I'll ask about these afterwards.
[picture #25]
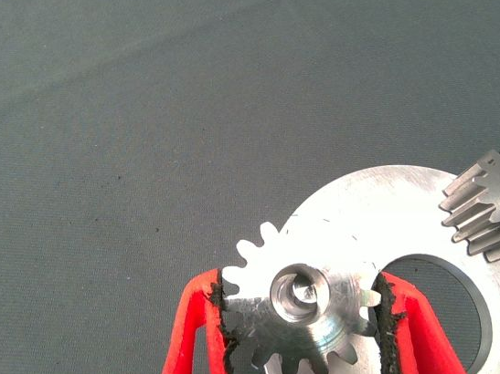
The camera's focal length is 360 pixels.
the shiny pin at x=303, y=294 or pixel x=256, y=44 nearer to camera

The shiny pin at x=303, y=294.

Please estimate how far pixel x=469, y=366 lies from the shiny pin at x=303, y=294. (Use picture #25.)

Approximately 9.6 centimeters.

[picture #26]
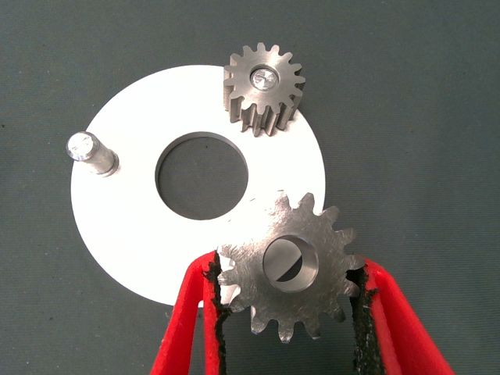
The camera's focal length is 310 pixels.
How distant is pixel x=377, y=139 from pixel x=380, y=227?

Approximately 5.4 centimeters.

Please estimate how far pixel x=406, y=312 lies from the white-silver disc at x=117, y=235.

Approximately 13.2 centimeters.

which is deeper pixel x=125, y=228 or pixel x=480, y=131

Pixel x=480, y=131.

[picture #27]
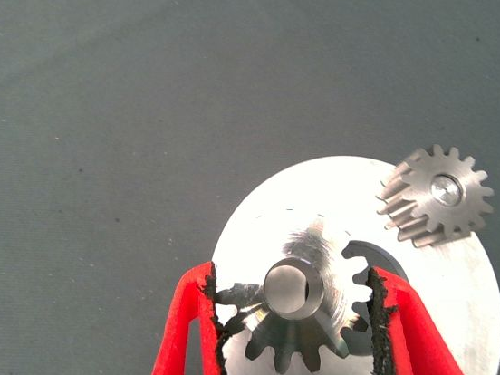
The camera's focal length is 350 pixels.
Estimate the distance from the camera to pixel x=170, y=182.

Approximately 17.3 centimeters.

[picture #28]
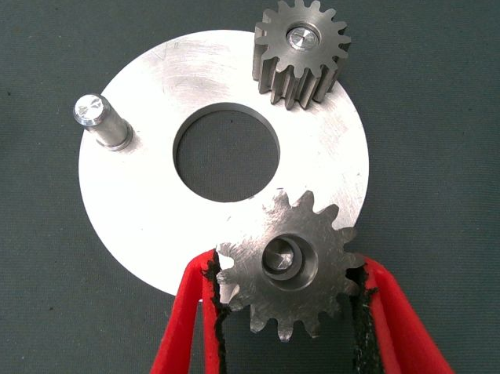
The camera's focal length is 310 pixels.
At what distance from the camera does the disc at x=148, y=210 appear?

Approximately 13.6 centimeters.

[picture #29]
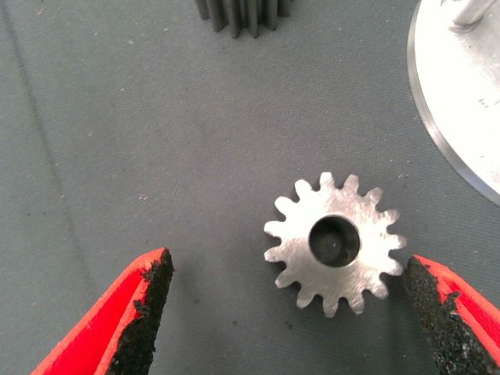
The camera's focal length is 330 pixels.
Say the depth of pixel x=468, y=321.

Approximately 6.8 centimeters.

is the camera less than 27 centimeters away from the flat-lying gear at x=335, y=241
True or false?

True.

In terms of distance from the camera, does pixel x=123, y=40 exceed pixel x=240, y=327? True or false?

True.

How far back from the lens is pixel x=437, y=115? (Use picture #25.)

Approximately 18.3 centimeters.

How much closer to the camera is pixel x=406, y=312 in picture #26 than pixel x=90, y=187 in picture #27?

9.9 centimeters.

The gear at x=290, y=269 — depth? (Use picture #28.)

Approximately 8.6 centimeters.

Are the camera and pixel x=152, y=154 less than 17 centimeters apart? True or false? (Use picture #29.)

True.

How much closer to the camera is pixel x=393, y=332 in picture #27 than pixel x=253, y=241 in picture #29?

4.8 centimeters.

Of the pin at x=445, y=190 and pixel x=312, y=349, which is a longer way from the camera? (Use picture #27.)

The pin at x=445, y=190.

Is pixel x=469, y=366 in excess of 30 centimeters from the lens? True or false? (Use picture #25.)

False.

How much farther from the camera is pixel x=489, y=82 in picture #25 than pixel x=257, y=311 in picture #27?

10.6 centimeters.

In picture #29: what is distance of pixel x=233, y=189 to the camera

Approximately 12.7 centimeters.

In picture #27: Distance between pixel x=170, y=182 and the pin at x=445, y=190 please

Approximately 12.4 centimeters.

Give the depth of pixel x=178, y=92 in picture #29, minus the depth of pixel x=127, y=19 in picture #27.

-6.6 centimeters.

